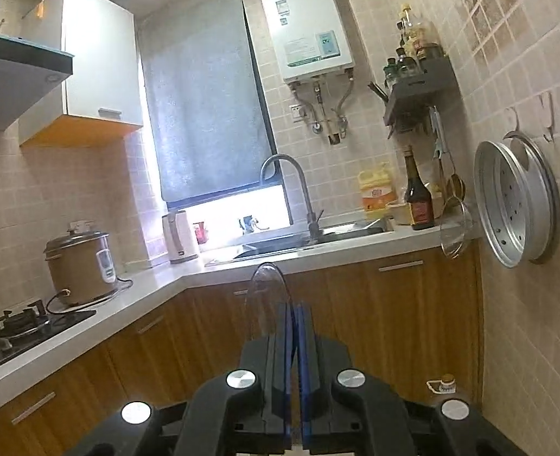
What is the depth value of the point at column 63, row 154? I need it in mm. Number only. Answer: 1337
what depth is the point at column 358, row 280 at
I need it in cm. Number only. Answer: 103.1
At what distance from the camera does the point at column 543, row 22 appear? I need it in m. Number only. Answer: 0.300
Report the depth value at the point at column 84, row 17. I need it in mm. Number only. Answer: 1064
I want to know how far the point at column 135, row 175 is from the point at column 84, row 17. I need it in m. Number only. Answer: 0.852
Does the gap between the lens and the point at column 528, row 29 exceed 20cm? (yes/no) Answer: yes
